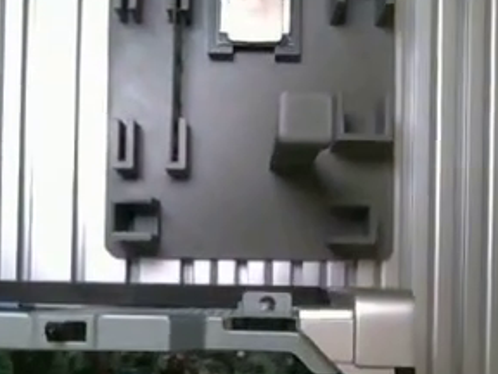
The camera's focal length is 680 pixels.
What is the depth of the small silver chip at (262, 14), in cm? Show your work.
True size ~ 4.9 cm
Endpoints: (220, 14), (289, 14)
Size in pixels = 289 - 220 = 69 px
Depth = focal length * true size / size in pixels = 680 * 4.9 / 69 = 48.3 cm
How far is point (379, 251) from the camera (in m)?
0.49
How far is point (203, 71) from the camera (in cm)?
48.9
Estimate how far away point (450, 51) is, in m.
0.50
